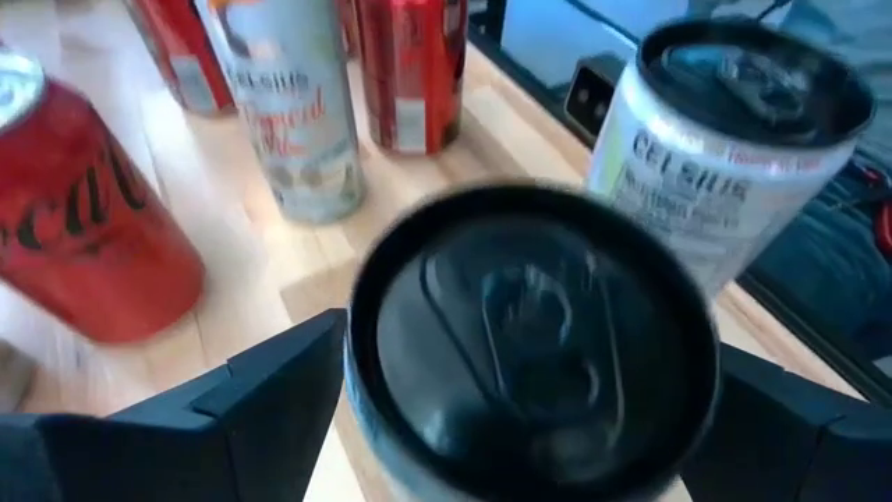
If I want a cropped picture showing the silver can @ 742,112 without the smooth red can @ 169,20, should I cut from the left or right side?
left
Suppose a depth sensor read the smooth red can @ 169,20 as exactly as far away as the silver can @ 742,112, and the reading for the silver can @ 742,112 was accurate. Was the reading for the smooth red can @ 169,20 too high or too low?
too low
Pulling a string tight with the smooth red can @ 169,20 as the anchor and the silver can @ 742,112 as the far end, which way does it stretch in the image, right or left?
right
